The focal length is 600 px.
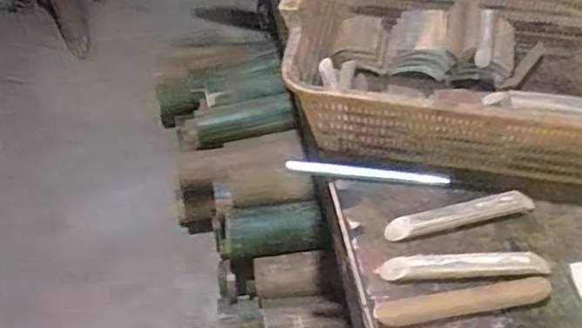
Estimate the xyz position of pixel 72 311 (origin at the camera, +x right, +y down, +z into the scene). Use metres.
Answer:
(-0.441, 0.298, 1.210)

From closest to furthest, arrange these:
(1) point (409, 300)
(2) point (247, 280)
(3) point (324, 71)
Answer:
(1) point (409, 300), (3) point (324, 71), (2) point (247, 280)

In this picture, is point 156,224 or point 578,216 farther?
point 156,224

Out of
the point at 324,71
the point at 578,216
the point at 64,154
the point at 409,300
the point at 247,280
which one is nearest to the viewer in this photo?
the point at 409,300

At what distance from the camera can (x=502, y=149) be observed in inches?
23.50

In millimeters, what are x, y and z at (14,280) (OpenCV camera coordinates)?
(-547, 230, 1184)

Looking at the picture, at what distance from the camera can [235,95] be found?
1.304m

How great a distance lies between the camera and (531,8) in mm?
728

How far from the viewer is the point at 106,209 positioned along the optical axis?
4.207ft

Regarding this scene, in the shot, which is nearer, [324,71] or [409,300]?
[409,300]

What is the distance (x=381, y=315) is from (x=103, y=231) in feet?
2.892

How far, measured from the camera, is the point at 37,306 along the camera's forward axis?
3.926 feet

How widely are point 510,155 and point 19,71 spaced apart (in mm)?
1314

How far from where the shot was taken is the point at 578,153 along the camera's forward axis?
57.1 centimetres

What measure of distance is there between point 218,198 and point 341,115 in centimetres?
67.7

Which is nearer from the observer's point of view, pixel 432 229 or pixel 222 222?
pixel 432 229

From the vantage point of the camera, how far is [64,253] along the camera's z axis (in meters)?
1.248

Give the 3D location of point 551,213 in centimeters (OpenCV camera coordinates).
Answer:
(25.9, 4.9, 59.5)

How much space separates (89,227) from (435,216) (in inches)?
35.30

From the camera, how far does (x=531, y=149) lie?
58.6 centimetres

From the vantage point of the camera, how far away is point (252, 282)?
1.152 meters

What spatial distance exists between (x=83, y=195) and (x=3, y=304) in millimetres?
265

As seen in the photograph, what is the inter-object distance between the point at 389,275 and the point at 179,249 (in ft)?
2.503
